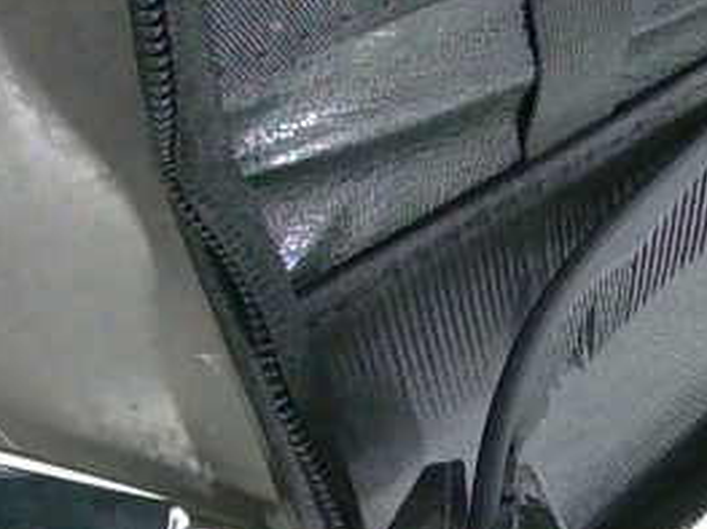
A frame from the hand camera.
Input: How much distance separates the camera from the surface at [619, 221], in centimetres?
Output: 15.5
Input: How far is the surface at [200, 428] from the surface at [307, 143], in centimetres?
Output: 4.4
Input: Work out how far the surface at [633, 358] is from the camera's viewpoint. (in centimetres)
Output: 17.7
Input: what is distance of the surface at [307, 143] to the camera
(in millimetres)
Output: 123
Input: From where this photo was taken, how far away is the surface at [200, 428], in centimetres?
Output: 14.3
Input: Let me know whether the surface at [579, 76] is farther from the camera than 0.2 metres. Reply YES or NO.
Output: NO
